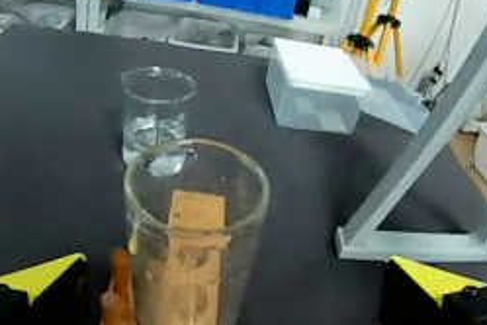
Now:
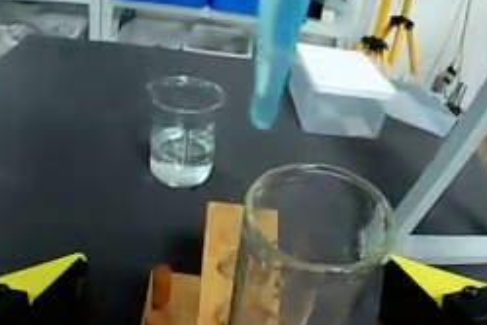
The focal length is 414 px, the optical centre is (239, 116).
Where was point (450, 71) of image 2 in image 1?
[436, 71]
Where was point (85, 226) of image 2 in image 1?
[56, 212]
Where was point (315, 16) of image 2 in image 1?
[302, 13]
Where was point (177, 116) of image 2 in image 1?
[149, 106]
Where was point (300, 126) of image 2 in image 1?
[274, 120]
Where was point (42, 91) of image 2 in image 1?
[22, 79]
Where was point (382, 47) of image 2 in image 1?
[367, 46]
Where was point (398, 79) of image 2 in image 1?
[382, 77]
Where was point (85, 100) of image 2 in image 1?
[63, 90]
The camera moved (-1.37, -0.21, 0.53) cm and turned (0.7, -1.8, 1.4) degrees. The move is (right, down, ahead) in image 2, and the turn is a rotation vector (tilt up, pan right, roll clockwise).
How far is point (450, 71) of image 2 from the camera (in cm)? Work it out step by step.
In image 1: (436, 71)
Lens distortion: too large to triangulate
Estimated depth ≈ 233.0 cm
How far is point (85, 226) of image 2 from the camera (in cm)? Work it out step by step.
In image 1: (56, 212)
Lens distortion: too large to triangulate
Estimated depth ≈ 30.6 cm
